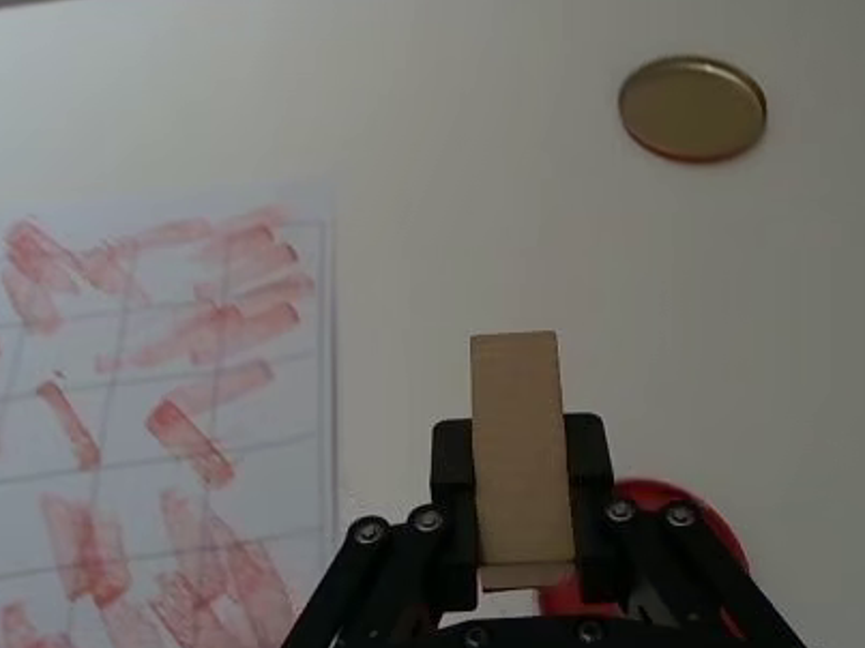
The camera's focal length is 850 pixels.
Input: Ignore everything else; how wide is the stamp in inches?
Output: 0.7 inches
Input: Report the depth value at the stamp.
A. 5.9 inches B. 13.0 inches
Output: A
Input: Report the longest visible dimension of the stamp.
A. 3.4 inches B. 6.2 inches C. 1.8 inches
Output: C
